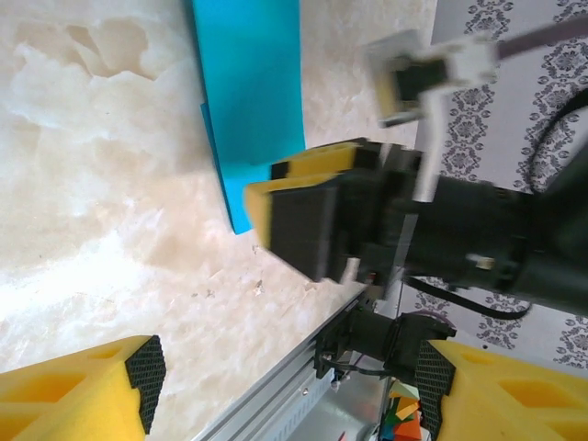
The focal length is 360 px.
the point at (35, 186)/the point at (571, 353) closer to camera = The point at (35, 186)
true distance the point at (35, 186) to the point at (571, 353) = 833 millimeters
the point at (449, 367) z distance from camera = 77 millimeters
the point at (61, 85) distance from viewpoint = 156 millimeters
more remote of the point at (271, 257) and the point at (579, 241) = The point at (271, 257)
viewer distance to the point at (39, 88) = 150 millimeters
